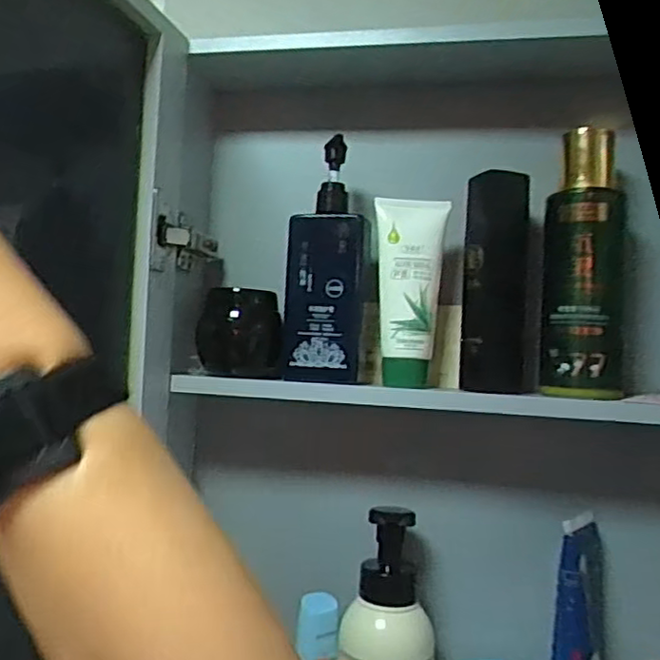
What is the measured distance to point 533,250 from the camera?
509 millimetres

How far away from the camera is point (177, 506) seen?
228mm

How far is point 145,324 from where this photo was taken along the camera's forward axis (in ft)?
1.622

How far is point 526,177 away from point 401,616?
0.346 meters

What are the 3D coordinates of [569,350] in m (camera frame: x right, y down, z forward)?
(0.173, 0.015, 0.490)

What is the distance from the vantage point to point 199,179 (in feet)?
1.930

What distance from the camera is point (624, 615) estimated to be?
57.7 cm

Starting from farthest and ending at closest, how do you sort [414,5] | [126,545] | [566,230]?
1. [414,5]
2. [566,230]
3. [126,545]

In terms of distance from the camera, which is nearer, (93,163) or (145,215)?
(145,215)

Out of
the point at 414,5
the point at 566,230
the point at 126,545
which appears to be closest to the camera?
the point at 126,545

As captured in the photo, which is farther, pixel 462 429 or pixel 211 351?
pixel 462 429

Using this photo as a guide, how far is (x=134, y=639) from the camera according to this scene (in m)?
0.205

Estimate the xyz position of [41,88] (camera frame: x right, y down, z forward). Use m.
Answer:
(-0.250, -0.209, 0.585)

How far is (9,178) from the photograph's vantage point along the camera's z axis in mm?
600

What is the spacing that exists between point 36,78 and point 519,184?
0.418 meters

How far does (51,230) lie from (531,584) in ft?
1.634

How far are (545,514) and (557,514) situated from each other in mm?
16

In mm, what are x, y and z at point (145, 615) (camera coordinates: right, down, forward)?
(-56, 87, 206)

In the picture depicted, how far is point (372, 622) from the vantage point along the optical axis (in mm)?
507

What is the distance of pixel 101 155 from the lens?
1.935ft

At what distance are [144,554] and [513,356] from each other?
1.192ft

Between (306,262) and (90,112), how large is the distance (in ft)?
0.781

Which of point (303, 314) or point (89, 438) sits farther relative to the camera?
point (303, 314)
